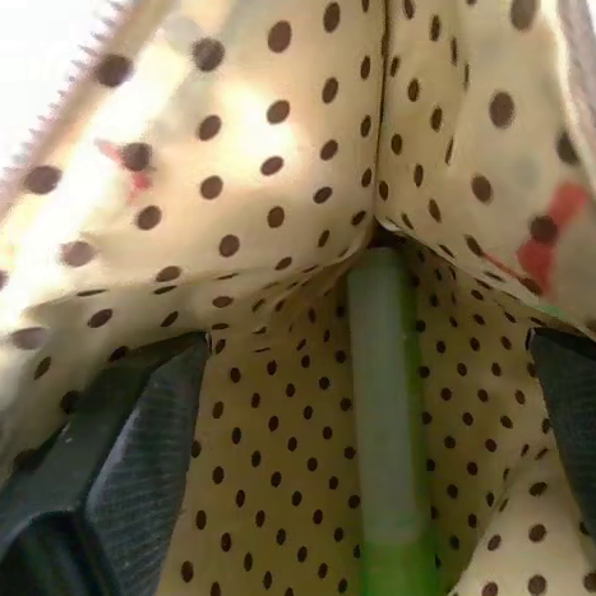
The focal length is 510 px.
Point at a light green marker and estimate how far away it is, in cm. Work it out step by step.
Location: (388, 421)
Opposite edges: (356, 432), (422, 429)
Size in the image = sqrt((422 - 356)**2 + (432 - 429)**2) = 66 px
Real size ~ 1.7 cm
Distance from the camera = focal length * real size / size in the image = 510 * 1.7 / 66 = 13.1 cm
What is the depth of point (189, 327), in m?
0.091
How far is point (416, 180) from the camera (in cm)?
8.5
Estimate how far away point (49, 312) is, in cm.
6.3
